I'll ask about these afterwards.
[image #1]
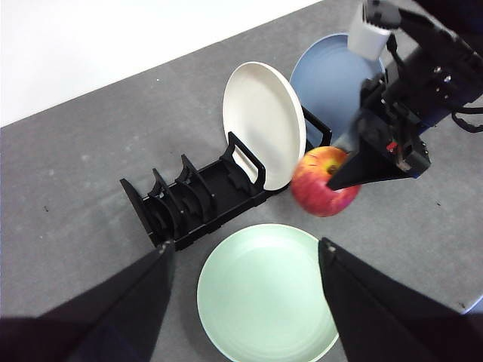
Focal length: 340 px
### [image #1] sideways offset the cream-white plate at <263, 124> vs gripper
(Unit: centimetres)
2.7 cm to the right

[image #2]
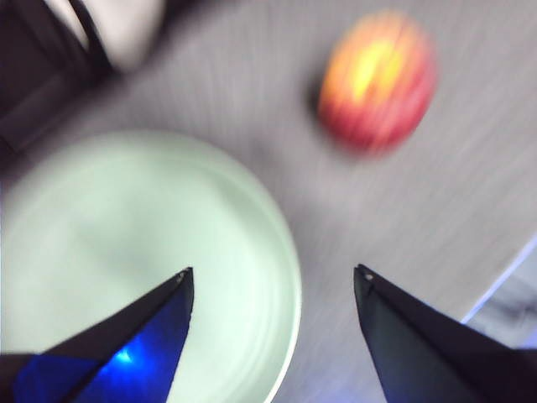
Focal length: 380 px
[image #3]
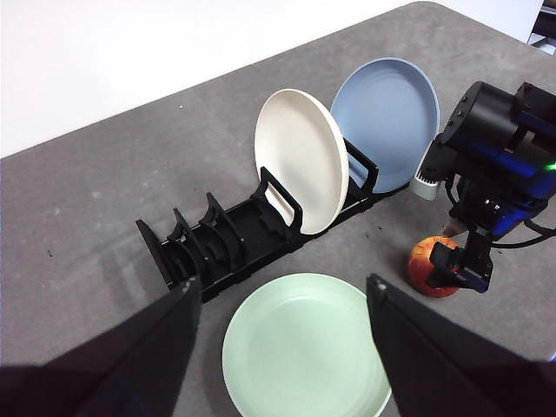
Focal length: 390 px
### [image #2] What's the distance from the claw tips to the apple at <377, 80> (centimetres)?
~14.7 cm

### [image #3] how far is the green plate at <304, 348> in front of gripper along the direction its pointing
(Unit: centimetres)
~27.7 cm

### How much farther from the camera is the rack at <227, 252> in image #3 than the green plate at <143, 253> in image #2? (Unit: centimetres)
29.6 cm

